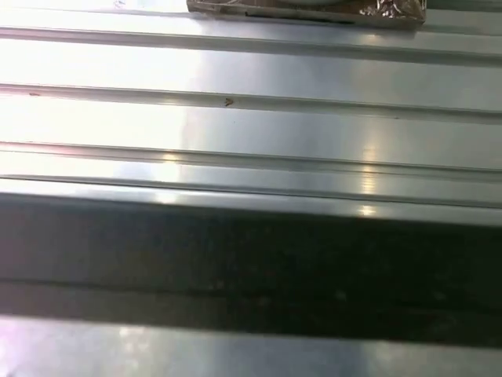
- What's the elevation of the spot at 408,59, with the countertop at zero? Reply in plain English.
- Its height is 0 mm.
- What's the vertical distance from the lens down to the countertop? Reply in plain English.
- The camera is at 191 mm.
